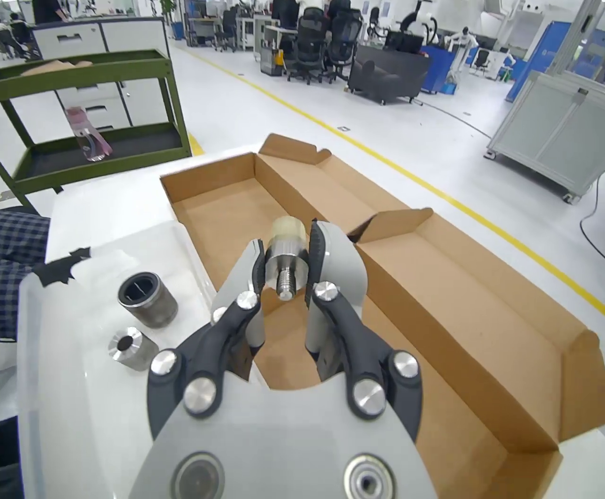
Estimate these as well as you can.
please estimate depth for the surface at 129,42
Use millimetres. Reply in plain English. The camera is separated from the surface at 129,42 by 1217 mm.
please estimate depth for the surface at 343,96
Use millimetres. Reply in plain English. The camera is separated from the surface at 343,96 by 3135 mm.
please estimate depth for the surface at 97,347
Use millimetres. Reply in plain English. The camera is separated from the surface at 97,347 by 285 mm.
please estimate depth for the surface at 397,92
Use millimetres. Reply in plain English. The camera is separated from the surface at 397,92 by 2920 mm.
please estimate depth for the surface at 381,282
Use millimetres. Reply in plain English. The camera is separated from the surface at 381,282 by 328 mm.
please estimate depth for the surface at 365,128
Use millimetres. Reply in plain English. The camera is separated from the surface at 365,128 by 2361 mm.
